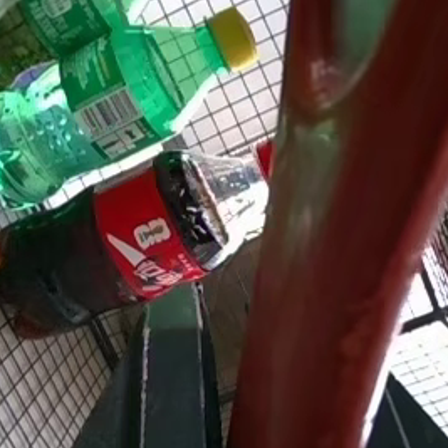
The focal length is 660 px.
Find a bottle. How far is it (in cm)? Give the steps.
Location: (126, 91)
Edges: (80, 47), (133, 153)
Span in pixels = sqrt((133 - 80)**2 + (153 - 47)**2) = 119 px
Physical span ~ 5.6 cm
Distance = focal length * physical span / span in pixels = 660 * 5.6 / 119 = 31.1 cm
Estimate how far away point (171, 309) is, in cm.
8.9
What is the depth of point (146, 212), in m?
0.281
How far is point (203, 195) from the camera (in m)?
0.285
